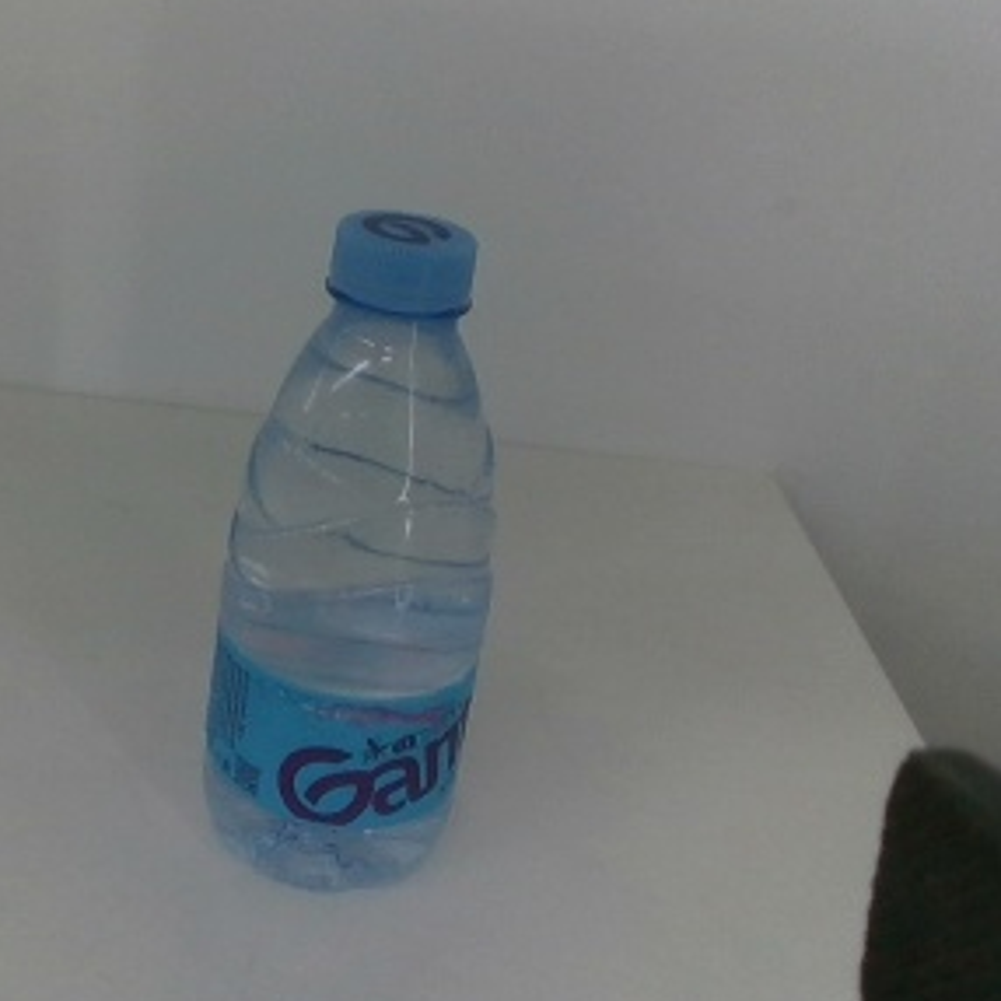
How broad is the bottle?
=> ~6.2 cm.
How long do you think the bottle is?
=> ~16.4 cm.
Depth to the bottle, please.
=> ~35.4 cm.
